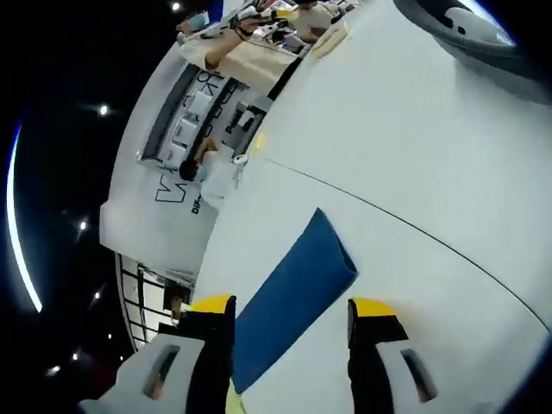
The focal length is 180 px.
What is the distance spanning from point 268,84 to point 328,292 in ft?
3.549

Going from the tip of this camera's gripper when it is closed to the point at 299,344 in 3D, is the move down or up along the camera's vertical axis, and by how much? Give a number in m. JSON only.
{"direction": "down", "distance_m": 0.075}

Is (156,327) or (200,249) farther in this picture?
(156,327)

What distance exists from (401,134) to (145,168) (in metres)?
3.028

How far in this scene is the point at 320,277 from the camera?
16.6 centimetres

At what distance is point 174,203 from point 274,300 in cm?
280.2

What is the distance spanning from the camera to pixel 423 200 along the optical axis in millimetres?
101

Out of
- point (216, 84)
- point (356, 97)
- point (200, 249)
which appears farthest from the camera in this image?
point (200, 249)

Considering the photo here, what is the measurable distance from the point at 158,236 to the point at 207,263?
2257 millimetres

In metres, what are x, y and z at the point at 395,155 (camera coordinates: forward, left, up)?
(0.132, -0.093, 0.053)

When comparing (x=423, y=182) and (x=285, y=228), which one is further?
(x=285, y=228)

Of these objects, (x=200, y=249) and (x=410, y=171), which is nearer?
(x=410, y=171)

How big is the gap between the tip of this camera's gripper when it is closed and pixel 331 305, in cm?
3.8

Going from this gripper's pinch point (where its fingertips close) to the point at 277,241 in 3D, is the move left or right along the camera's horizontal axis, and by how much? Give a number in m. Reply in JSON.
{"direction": "left", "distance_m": 0.026}

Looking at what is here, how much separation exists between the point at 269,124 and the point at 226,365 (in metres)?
0.751

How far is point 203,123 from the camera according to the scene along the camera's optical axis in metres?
1.763

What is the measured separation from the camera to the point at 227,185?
155.5 centimetres

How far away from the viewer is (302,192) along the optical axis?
0.831 ft

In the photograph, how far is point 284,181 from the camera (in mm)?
326

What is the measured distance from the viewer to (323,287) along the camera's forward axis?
0.520 ft

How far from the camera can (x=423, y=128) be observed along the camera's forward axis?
10.9 cm

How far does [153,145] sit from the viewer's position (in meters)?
1.735

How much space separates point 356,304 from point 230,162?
1683mm

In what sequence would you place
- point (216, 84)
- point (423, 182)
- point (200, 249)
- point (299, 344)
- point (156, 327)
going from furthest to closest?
point (156, 327), point (200, 249), point (216, 84), point (299, 344), point (423, 182)

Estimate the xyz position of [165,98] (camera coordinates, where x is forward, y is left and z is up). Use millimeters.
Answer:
(1415, 1404, 1352)

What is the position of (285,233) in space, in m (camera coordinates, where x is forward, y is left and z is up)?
(0.255, 0.002, -0.024)

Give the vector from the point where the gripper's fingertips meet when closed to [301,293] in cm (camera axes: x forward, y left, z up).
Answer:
(5.3, -0.3, -2.6)
